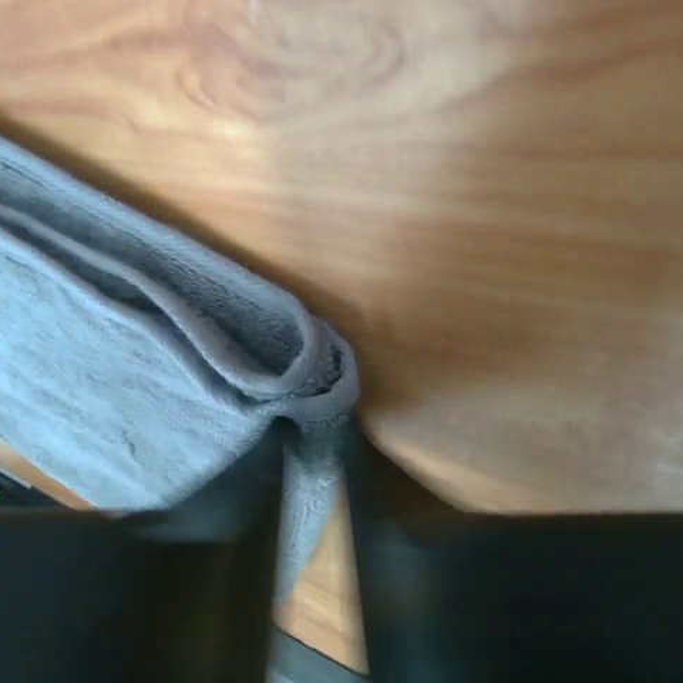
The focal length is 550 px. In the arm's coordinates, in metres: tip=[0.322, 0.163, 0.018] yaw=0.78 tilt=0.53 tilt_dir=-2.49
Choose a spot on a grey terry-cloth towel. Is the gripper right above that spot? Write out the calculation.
Grey terry-cloth towel: at (104, 342)
Spot straight below the gripper: (324, 404)
Error right in the image ~ -0.059 m
Error up in the image ~ 0.011 m
Image right, in the arm's axes = (cos(yaw), sin(yaw)) = (cos(0.78), sin(0.78)) = (0.711, 0.703)
Image up, in the arm's axes = (-sin(yaw), cos(yaw)) = (-0.703, 0.711)
Move = error right * image right + error up * image up = -0.059 * (0.711, 0.703) + 0.011 * (-0.703, 0.711) = (-0.050, -0.034) m
Goal = tip + move = (0.322, 0.163) + (-0.050, -0.034) = (0.272, 0.129) m
Distance to move = sqrt((-0.050)**2 + (-0.034)**2) = 0.060 m
Lined up (within 0.02 m)? 0.060 >= 0.02, so no
